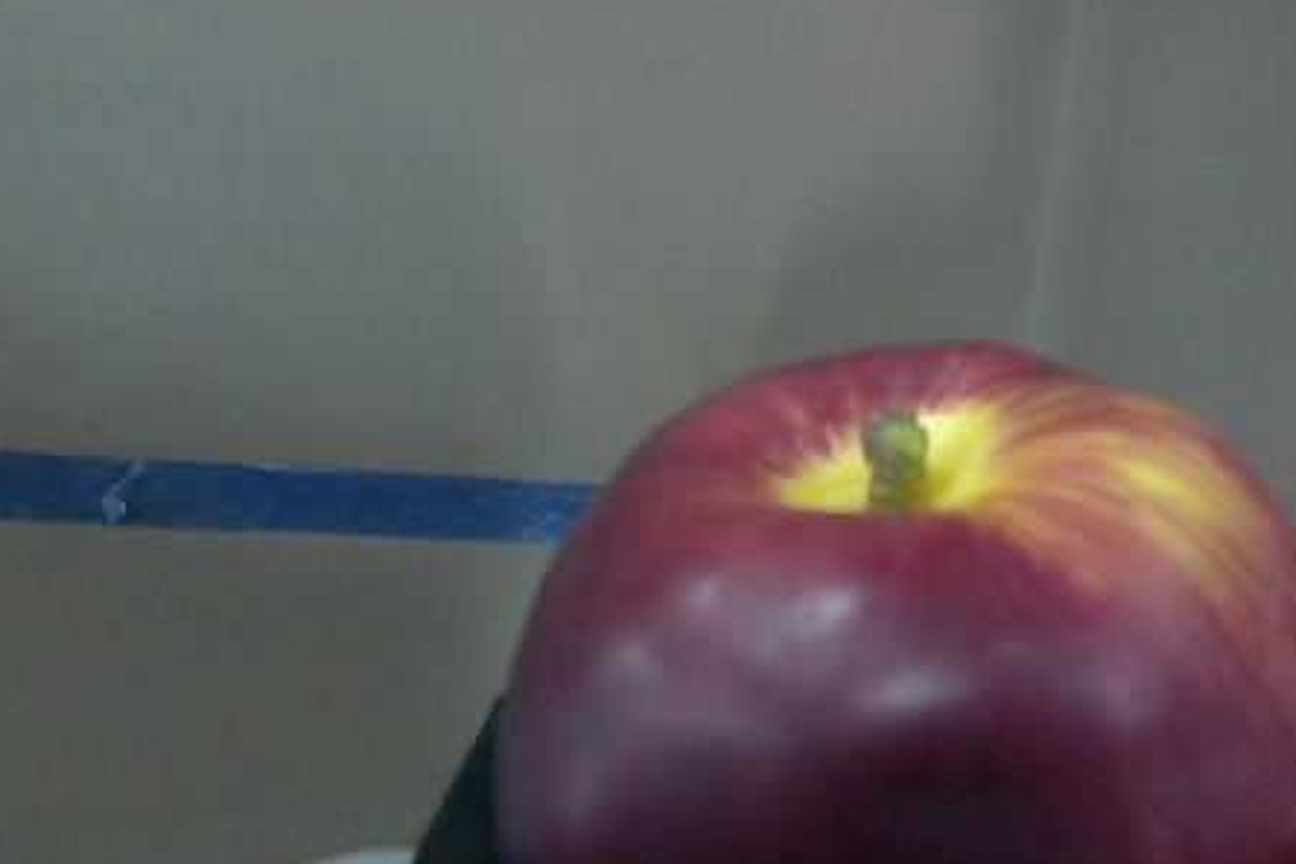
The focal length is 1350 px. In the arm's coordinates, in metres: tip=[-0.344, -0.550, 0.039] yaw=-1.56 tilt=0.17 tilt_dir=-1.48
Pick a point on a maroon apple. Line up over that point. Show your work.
Maroon apple: pixel (926, 640)
Where the gripper would land: (892, 735)
Error right in the image ≈ -0.005 m, ignoring height (the point only appears right of the landing spot because of the viewpoint)
Error up in the image ≈ 0.025 m
Image right, in the arm's axes = (cos(yaw), sin(yaw)) = (cos(-1.56), sin(-1.56)) = (0.011, -1.000)
Image up, in the arm's axes = (-sin(yaw), cos(yaw)) = (1.000, 0.011)
Move = error right × image right + error up × image up = -0.005 × (0.011, -1.000) + 0.025 × (1.000, 0.011) = (0.025, 0.005) m
New position = tip + move = (-0.344, -0.550) + (0.025, 0.005) = (-0.319, -0.545) m
Distance to move = √(0.025² + 0.005²) = 0.025 m
Already lined up (within 0.02 m)? 0.025 ≥ 0.02, so no
